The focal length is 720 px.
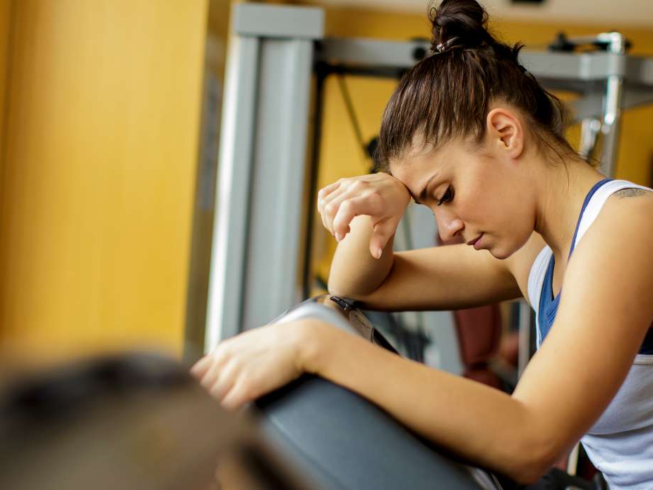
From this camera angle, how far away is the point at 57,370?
9.3 inches

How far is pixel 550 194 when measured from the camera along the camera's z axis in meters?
0.84

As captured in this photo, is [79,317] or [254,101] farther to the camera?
[79,317]

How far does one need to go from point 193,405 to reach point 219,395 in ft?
0.65

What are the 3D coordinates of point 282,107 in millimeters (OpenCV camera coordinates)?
(-93, -293, 1541)

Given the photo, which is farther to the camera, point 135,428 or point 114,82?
point 114,82

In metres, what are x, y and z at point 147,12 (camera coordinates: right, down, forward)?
(-0.80, -1.05, 3.28)

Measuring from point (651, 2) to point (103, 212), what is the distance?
3.90 meters

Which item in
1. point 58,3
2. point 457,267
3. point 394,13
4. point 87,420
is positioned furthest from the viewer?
point 394,13

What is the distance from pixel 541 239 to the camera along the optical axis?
1.00 m

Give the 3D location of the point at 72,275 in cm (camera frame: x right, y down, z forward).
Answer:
(-113, 14, 324)

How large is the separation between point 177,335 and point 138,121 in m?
0.98

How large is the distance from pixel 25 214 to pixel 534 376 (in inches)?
117

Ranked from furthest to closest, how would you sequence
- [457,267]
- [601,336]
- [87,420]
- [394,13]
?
[394,13]
[457,267]
[601,336]
[87,420]

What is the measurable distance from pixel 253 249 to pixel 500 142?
85cm

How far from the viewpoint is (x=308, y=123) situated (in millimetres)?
1562

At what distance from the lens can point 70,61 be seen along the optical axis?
3.20 metres

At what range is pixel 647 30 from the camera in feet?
17.9

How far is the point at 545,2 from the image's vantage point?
193 inches

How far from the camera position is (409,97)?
2.73 ft

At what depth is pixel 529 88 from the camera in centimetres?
85

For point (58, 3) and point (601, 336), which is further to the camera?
point (58, 3)

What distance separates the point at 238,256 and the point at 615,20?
4.82 metres
